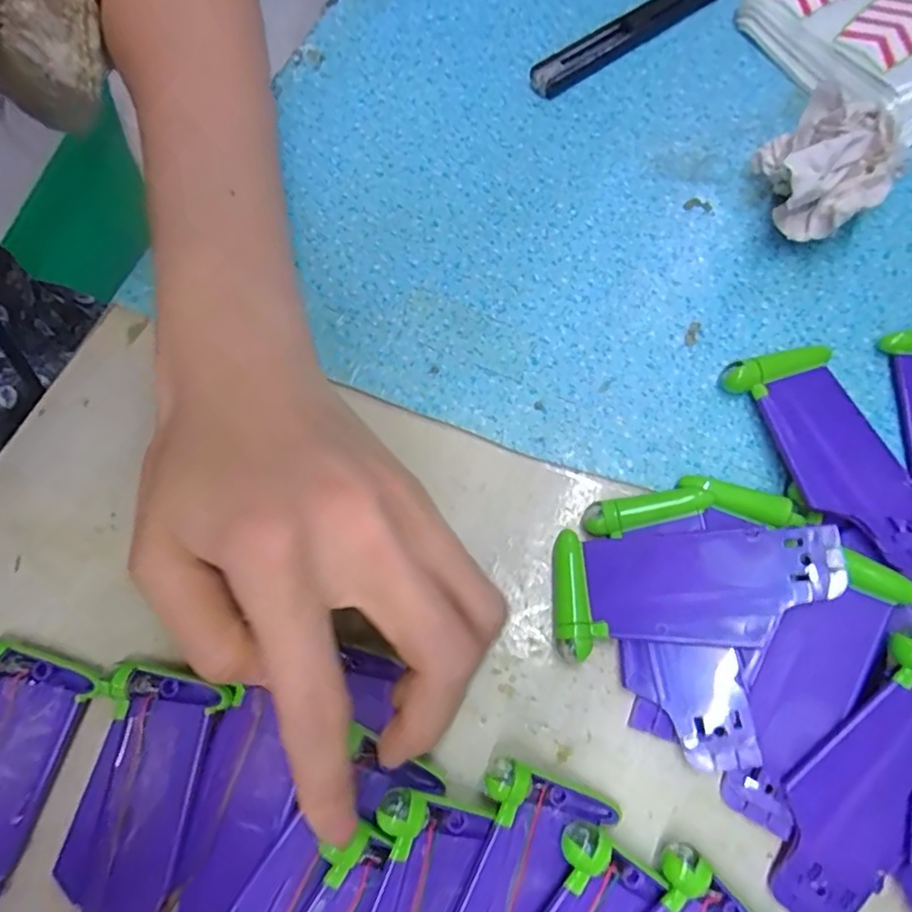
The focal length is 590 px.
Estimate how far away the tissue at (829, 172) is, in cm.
23.4
